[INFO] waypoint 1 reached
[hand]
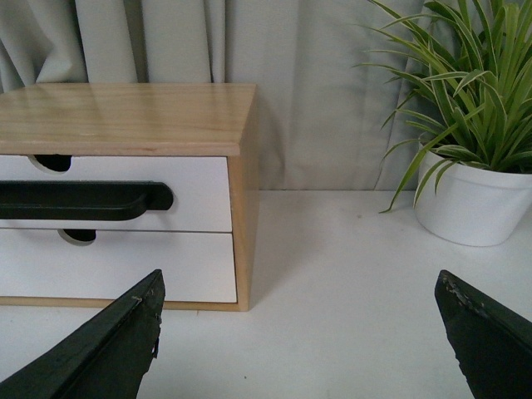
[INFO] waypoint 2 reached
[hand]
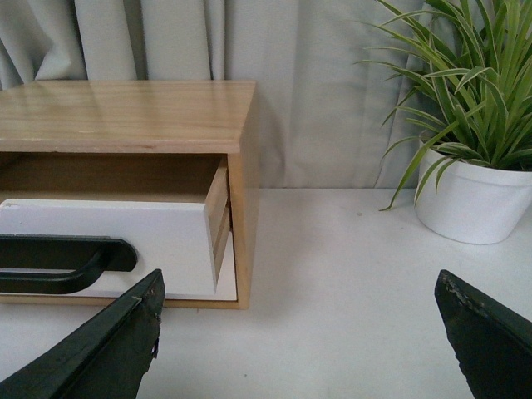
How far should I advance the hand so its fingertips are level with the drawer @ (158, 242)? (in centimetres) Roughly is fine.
11

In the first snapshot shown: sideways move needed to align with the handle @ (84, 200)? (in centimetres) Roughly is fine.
17 to the left

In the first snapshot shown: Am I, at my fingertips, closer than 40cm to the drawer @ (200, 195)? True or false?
True.

